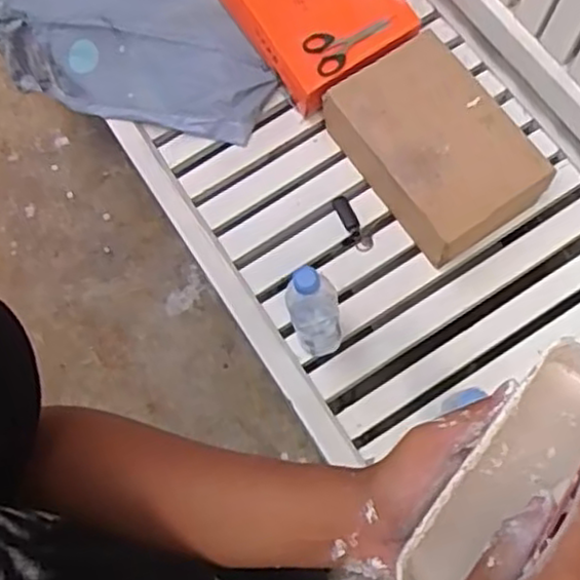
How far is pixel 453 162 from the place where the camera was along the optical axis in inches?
41.94

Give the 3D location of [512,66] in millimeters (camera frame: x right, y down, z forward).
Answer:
(371, -372, 1199)

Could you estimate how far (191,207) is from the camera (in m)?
1.217

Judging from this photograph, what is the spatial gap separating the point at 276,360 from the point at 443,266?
0.983ft

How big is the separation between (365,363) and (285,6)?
58.5cm

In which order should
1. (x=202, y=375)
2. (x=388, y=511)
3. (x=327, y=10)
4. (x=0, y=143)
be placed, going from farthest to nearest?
(x=0, y=143)
(x=202, y=375)
(x=327, y=10)
(x=388, y=511)

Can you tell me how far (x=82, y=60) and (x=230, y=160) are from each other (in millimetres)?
336

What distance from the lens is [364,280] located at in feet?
3.744

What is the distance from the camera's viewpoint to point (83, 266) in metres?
1.650

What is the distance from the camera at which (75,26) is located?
51.53 inches

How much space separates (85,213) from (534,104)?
3.333 ft

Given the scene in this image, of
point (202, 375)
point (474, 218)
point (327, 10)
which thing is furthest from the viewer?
point (202, 375)

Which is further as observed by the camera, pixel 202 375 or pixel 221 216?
pixel 202 375

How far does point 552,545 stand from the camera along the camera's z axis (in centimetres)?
30.6

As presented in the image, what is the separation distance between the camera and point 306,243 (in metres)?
1.171

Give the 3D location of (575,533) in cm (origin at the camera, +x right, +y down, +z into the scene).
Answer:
(12.2, 10.4, 30.1)

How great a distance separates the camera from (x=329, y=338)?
1.040 m

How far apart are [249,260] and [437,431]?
2.610 ft

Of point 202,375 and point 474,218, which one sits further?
point 202,375

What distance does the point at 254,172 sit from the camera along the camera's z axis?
1227 mm

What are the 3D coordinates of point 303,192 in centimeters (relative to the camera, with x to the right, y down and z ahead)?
(2.3, -16.2, 120.3)

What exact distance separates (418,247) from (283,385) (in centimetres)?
30.0
